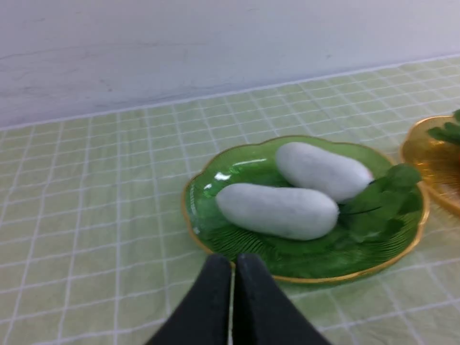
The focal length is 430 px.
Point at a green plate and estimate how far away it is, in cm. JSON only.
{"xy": [311, 261], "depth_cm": 42.3}
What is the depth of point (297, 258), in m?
0.429
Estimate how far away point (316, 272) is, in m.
0.407
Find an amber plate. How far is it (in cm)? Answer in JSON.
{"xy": [429, 154], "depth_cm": 54.1}
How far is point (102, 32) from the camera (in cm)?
72.1
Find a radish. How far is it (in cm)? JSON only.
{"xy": [292, 213], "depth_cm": 41.7}
